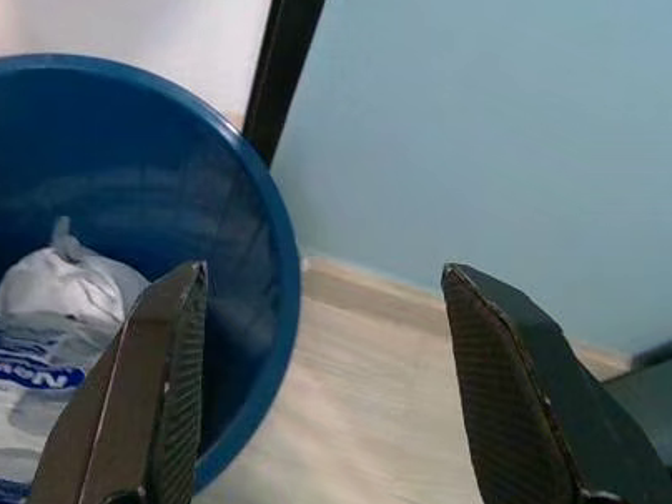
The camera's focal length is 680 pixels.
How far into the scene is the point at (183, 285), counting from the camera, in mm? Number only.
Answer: 96
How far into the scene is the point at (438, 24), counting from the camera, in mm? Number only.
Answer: 391
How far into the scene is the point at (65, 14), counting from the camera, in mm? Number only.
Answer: 808
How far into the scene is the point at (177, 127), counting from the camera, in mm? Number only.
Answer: 463
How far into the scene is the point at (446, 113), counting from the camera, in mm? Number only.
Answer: 457
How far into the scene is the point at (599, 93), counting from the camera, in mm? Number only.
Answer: 411
